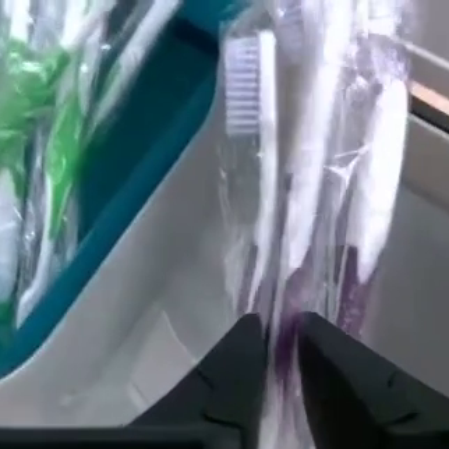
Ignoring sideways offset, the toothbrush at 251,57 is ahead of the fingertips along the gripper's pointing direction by 4.1 centimeters.
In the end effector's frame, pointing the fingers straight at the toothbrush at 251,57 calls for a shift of 0.8 centimeters to the left and 6.2 centimeters up.
